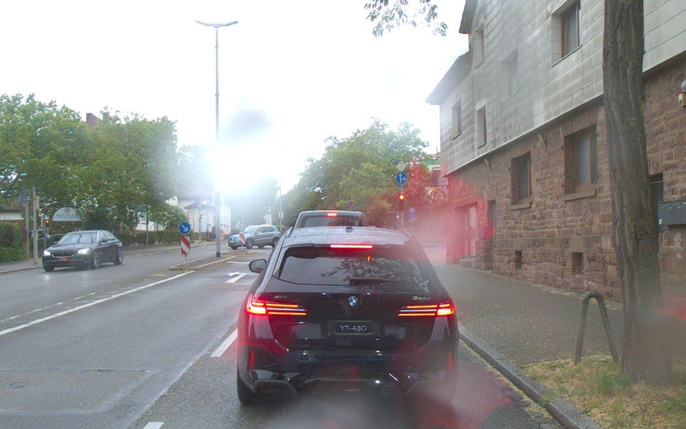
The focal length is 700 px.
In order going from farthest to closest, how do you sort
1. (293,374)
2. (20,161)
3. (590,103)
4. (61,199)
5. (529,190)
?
(61,199)
(20,161)
(529,190)
(590,103)
(293,374)

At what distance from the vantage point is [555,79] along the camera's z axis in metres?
15.0

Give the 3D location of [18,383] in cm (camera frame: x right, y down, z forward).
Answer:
(-322, 159, 695)

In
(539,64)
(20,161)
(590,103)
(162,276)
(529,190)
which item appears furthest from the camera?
(20,161)

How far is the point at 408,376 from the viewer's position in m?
5.22

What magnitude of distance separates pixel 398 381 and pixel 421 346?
305 mm

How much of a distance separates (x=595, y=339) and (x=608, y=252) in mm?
4609

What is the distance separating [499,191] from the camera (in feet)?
66.7

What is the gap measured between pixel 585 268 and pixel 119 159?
2095 inches

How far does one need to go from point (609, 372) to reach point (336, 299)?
243 cm

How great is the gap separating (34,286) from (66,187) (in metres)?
38.8

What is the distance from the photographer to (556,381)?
654cm

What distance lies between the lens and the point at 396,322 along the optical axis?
208 inches

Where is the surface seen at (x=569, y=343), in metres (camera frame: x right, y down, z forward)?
(2.76, 1.50, 8.49)

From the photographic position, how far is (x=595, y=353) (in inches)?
302

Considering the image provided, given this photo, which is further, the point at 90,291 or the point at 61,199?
the point at 61,199

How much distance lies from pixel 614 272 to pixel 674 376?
743 centimetres

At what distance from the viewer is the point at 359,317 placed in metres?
5.26

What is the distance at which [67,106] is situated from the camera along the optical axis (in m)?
58.1

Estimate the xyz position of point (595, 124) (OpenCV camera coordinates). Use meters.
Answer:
(4.95, -1.68, 13.69)

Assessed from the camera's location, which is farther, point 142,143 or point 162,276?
point 142,143

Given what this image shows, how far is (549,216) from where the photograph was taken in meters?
16.2

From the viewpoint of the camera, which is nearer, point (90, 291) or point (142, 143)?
point (90, 291)
